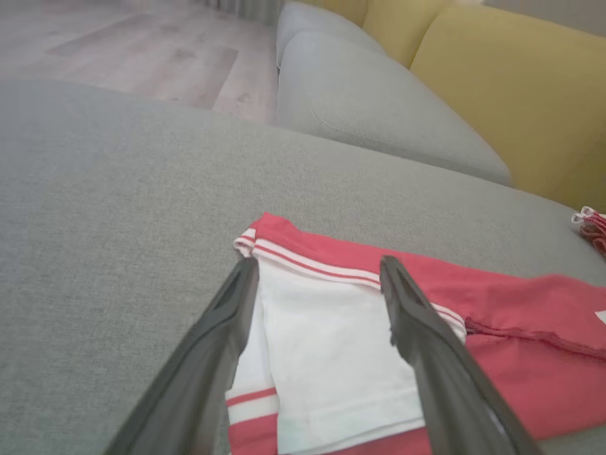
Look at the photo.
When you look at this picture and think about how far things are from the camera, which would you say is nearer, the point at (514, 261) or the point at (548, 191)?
The point at (514, 261).

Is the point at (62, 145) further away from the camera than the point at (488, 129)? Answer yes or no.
No.

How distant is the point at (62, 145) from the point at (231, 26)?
291.1cm.

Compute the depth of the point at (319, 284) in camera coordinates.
22.0cm.

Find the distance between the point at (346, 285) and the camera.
22.3cm.

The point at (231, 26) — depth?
267.2cm.

